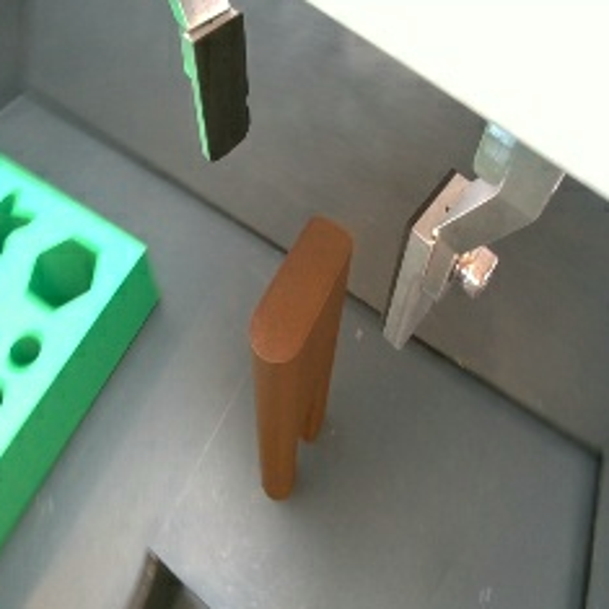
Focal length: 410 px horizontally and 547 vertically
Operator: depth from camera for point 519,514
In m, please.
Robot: 0.288 m
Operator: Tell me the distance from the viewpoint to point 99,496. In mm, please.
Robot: 274 mm
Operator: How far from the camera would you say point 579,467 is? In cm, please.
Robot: 30.5 cm
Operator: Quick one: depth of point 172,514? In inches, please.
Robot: 10.7 in
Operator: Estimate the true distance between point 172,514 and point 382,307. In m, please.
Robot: 0.201 m
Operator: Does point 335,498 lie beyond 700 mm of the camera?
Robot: no
